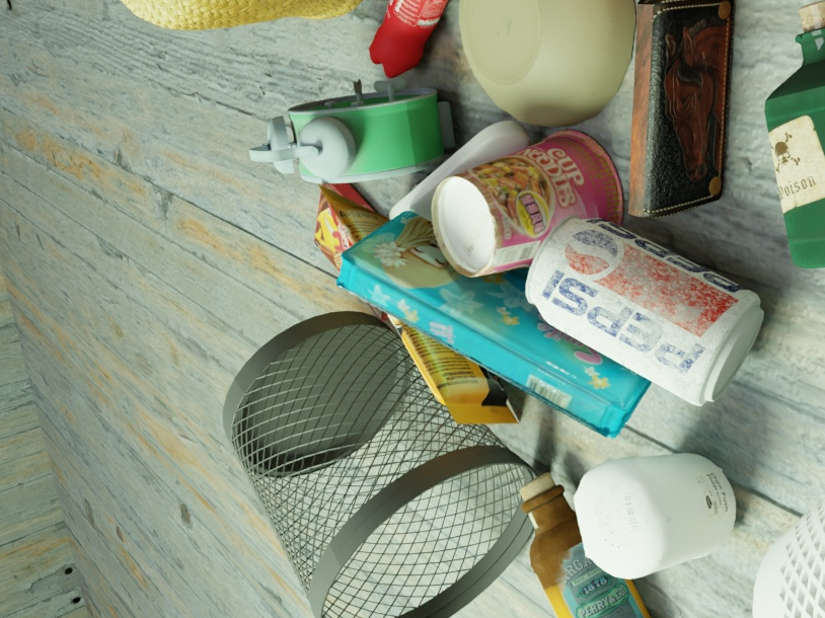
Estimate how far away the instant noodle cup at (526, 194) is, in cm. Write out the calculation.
Edges: (437, 242), (616, 168)
Physical size ≈ 13.6 cm
Apparent size = sqrt((616 - 437)^2 + (242 - 168)^2) = 194 px
Focal length ≈ 930 px
Distance from the camera = focal length * physical size / apparent size = 930 * 13.6 / 194 = 65.2 cm
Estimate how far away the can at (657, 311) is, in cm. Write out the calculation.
Edges: (538, 250), (743, 361)
Physical size ≈ 14.9 cm
Apparent size = sqrt((743 - 538)^2 + (361 - 250)^2) = 233 px
Distance from the camera = focal length * physical size / apparent size = 930 * 14.9 / 233 = 59.5 cm
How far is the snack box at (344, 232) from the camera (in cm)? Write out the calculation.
Edges: (362, 197), (316, 246)
Physical size ≈ 6.6 cm
Apparent size = sqrt((362 - 316)^2 + (246 - 197)^2) = 67 px
Distance from the camera = focal length * physical size / apparent size = 930 * 6.6 / 67 = 91.6 cm
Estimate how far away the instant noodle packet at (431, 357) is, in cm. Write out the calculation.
Edges: (320, 187), (505, 424)
Physical size ≈ 25.0 cm
Apparent size = sqrt((505 - 320)^2 + (424 - 187)^2) = 301 px
Distance from the camera = focal length * physical size / apparent size = 930 * 25.0 / 301 = 77.2 cm
